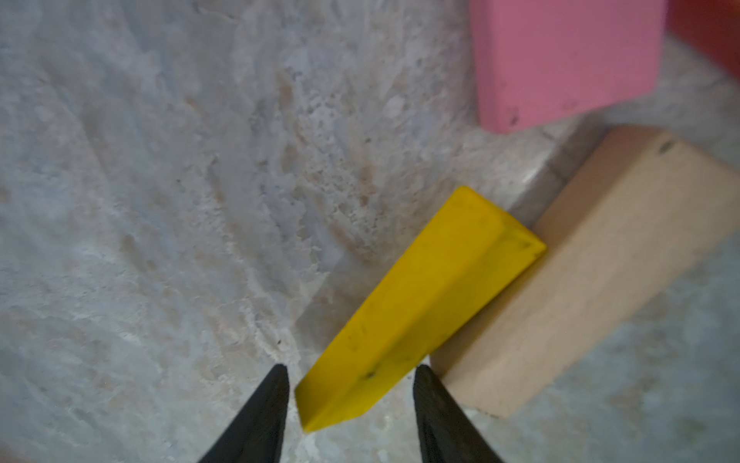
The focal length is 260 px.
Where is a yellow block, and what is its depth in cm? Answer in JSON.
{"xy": [350, 381], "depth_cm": 8.1}
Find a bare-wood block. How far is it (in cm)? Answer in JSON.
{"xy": [646, 208], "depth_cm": 6.2}
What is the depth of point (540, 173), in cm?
7.5
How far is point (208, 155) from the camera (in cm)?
9.0
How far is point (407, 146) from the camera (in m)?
0.078
